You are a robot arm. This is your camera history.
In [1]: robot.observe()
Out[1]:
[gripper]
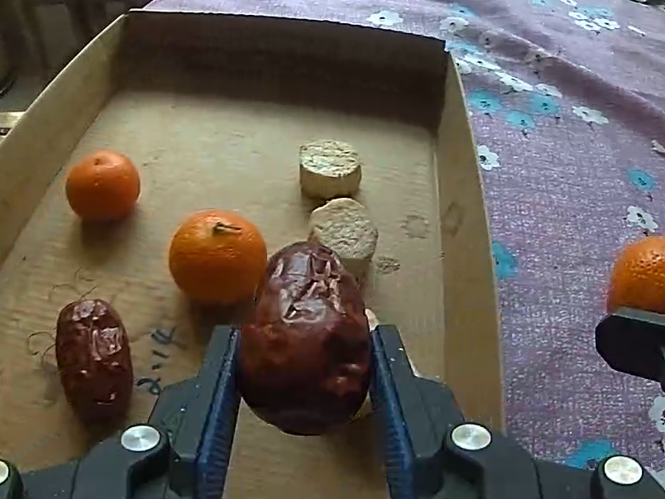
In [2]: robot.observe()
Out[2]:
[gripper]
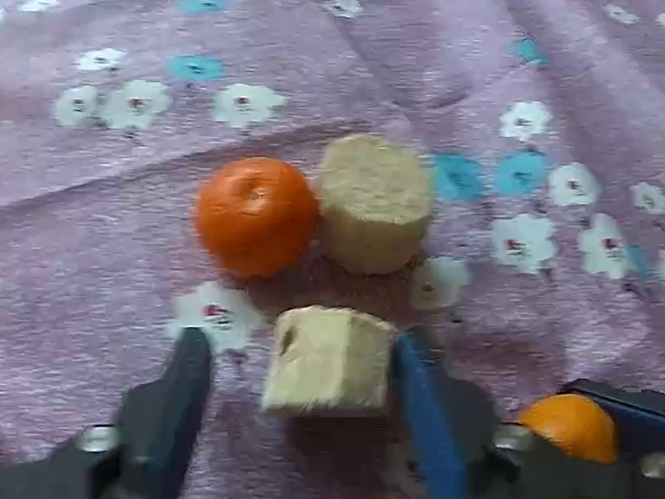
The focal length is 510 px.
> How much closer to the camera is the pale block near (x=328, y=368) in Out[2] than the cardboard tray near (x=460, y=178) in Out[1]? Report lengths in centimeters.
12.1 centimeters
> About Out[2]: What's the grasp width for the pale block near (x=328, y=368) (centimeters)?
~2.8 centimeters
